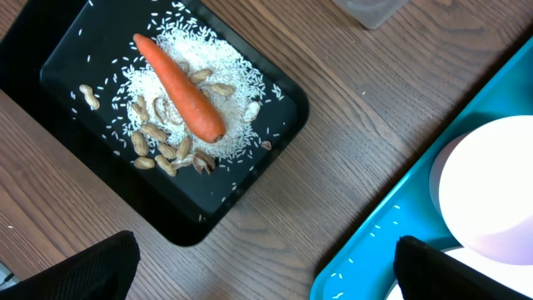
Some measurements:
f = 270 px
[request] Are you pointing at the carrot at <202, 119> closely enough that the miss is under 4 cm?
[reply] no
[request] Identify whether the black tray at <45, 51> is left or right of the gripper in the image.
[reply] left
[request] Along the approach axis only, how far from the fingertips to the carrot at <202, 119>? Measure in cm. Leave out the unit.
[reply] 15.8
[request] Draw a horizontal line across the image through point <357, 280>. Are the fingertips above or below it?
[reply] above
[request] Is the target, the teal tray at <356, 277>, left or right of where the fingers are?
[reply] right
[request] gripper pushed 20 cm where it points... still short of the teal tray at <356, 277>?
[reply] no
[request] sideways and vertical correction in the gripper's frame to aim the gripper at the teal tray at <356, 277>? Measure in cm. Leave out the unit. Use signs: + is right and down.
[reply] (9.2, 16.6)
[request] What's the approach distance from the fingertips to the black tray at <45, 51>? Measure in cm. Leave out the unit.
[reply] 23.5
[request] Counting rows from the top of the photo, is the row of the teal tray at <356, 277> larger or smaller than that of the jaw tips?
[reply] larger
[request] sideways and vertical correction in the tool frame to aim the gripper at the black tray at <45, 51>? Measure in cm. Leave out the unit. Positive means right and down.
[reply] (-23.9, -4.1)
